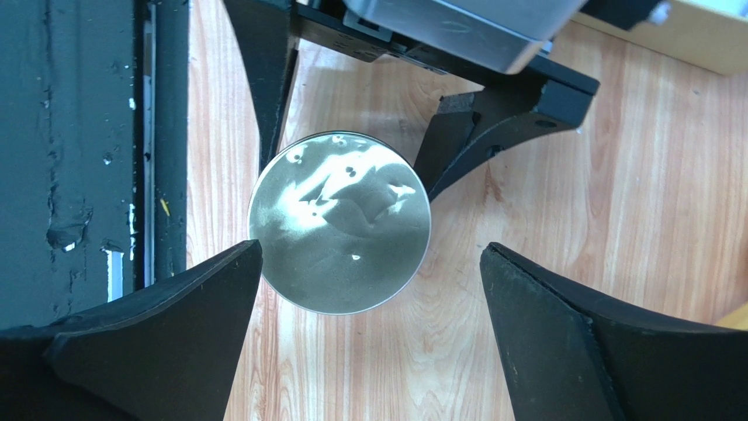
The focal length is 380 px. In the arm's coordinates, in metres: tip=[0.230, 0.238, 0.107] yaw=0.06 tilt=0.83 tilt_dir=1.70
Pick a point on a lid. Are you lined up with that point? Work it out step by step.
Lid: at (340, 224)
Spot straight below the gripper: (371, 245)
Offset right in the picture ≈ -0.012 m
Offset up in the picture ≈ 0.010 m
Picture right, in the arm's axes = (cos(yaw), sin(yaw)) = (cos(0.06), sin(0.06)) = (0.998, 0.060)
Picture up, in the arm's axes = (-sin(yaw), cos(yaw)) = (-0.060, 0.998)
Move = offset right * picture right + offset up * picture up = -0.012 * (0.998, 0.060) + 0.010 * (-0.060, 0.998) = (-0.013, 0.009) m
Goal = tip + move = (0.230, 0.238) + (-0.013, 0.009) = (0.217, 0.247) m
Length of the move = sqrt((-0.013)^2 + 0.009^2) = 0.016 m
Lined up (within 0.02 m)? 0.016 < 0.02, so yes
